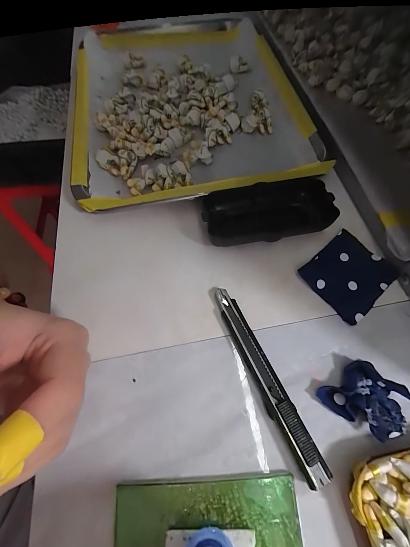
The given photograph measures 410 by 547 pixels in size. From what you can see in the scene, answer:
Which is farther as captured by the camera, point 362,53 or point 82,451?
point 362,53

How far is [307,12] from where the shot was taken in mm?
335

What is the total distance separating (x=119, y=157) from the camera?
0.822ft

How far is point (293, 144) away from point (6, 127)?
852 millimetres

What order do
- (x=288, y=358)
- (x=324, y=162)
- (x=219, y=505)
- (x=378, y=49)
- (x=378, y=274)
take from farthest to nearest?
(x=378, y=49), (x=324, y=162), (x=378, y=274), (x=288, y=358), (x=219, y=505)

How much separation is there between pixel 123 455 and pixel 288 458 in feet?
0.342

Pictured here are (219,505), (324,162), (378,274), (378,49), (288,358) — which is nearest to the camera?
(219,505)

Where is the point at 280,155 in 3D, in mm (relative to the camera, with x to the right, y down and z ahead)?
(87, -138, 282)

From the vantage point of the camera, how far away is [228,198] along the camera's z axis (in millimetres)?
222

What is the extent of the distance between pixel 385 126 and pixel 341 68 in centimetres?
9.2

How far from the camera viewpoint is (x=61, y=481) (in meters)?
0.149

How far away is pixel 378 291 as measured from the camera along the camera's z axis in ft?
0.651

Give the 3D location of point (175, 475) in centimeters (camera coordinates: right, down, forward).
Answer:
(-1.8, 12.5, 15.0)

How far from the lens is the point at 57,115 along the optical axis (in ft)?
2.349

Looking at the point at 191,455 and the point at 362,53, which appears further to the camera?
the point at 362,53

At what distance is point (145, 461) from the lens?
0.504 feet

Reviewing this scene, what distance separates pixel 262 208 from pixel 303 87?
178 millimetres

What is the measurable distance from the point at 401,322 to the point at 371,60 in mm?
298

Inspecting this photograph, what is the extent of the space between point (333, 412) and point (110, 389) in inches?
6.07

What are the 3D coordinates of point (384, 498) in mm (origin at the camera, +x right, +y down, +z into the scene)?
(98, 123, 133)

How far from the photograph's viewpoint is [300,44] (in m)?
0.320

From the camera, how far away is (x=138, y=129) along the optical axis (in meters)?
0.260

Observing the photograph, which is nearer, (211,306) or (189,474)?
(189,474)
